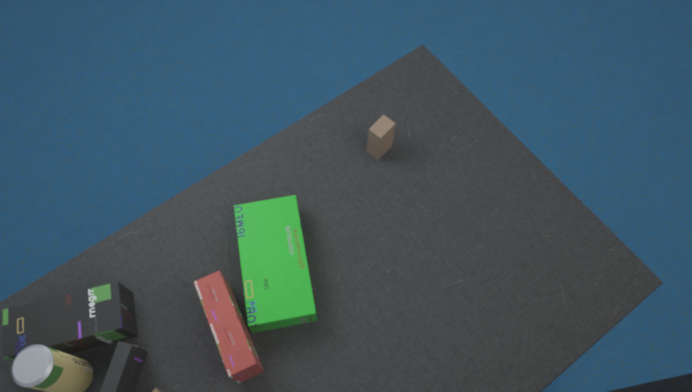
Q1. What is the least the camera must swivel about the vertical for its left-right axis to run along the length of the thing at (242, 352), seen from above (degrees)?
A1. 64°

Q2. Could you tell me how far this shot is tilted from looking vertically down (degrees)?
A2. 25°

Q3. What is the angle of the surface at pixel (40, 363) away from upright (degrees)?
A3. 90°

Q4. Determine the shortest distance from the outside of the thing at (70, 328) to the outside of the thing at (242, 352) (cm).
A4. 11 cm

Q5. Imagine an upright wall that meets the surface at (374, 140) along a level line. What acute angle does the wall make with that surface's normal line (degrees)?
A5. 90°

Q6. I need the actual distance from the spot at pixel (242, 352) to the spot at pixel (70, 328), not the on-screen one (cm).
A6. 26 cm

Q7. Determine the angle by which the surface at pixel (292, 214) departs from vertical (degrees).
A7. 90°

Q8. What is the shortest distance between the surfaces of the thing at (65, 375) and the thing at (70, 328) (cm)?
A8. 1 cm

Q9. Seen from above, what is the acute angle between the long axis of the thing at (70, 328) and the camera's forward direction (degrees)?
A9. 74°

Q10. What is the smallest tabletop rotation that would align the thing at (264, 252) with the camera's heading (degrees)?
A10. 12°

